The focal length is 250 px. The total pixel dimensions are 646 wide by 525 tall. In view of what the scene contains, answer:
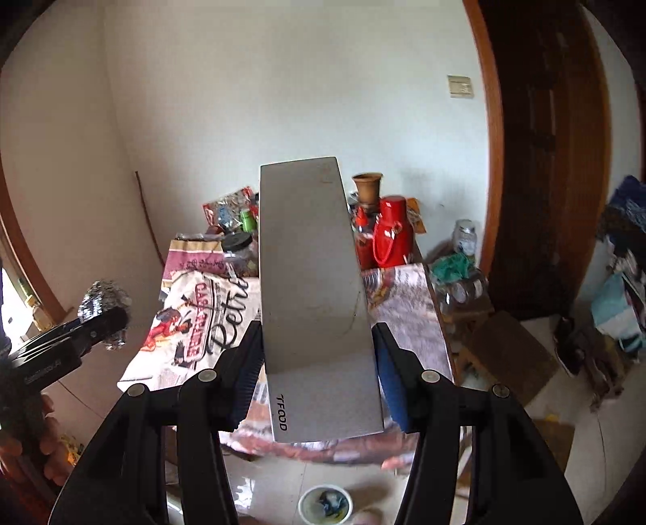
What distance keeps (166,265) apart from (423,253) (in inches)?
38.66

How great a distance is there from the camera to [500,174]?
689 millimetres

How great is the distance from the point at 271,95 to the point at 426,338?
0.856 m

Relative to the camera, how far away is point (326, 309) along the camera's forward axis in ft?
0.357

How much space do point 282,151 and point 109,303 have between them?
0.806 meters

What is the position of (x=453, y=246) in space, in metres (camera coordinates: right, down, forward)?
(0.556, -0.083, 0.890)

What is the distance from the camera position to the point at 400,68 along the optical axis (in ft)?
1.899

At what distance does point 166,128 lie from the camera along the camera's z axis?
0.791 metres

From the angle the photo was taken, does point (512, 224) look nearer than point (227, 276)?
No

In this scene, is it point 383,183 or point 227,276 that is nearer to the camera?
point 227,276

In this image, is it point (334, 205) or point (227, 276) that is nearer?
point (334, 205)

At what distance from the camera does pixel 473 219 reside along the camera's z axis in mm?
835

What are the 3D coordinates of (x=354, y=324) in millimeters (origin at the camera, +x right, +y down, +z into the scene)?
(17, 25, 106)

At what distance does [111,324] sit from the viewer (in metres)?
0.137

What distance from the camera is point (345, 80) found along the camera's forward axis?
63.9cm

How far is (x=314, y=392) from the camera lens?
0.308ft

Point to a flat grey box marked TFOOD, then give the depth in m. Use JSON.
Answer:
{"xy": [315, 298], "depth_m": 0.111}

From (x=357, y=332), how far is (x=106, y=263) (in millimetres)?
1143
